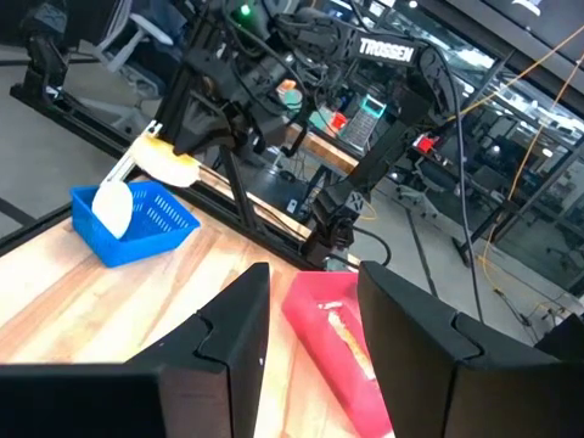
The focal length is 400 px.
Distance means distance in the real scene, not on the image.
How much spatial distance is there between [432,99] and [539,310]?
421.9cm

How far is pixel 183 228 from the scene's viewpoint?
563mm

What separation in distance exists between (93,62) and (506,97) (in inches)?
146.92

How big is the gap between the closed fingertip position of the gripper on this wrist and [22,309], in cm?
42.0

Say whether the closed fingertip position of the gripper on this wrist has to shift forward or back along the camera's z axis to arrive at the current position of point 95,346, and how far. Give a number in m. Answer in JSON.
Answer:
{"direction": "forward", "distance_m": 0.307}

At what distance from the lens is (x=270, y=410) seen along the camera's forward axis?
47.1 centimetres

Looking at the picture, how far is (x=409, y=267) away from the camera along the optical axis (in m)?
3.331

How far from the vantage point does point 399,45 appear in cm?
56.2

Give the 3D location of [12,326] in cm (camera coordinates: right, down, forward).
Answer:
(-27.6, 10.6, 38.4)

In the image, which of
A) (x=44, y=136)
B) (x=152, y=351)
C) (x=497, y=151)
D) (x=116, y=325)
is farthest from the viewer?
(x=497, y=151)

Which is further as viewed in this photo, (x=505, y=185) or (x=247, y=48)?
(x=505, y=185)

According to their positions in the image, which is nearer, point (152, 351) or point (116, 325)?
point (152, 351)

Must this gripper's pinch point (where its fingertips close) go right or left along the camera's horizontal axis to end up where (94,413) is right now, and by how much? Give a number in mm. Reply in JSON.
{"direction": "left", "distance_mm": 26}

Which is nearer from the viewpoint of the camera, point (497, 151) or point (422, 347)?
point (422, 347)

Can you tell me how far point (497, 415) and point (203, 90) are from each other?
49.0 cm

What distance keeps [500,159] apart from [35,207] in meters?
3.872

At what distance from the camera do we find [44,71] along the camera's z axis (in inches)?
27.44

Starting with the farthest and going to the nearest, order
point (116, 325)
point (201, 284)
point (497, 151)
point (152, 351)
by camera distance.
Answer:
point (497, 151)
point (201, 284)
point (116, 325)
point (152, 351)

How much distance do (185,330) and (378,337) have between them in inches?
1.82

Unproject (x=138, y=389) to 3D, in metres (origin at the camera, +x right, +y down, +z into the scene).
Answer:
(-0.013, 0.015, 0.034)

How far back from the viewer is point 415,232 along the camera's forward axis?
13.922 feet

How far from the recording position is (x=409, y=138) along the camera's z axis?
662 millimetres

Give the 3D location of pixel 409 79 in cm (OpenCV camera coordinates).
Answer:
(18.2, -21.6, 61.6)

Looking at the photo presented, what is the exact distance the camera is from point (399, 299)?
8.3cm

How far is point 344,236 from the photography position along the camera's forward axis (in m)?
0.728

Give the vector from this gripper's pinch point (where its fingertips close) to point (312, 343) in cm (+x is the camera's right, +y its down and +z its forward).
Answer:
(2.1, 16.4, 47.3)

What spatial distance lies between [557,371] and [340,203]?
0.663m
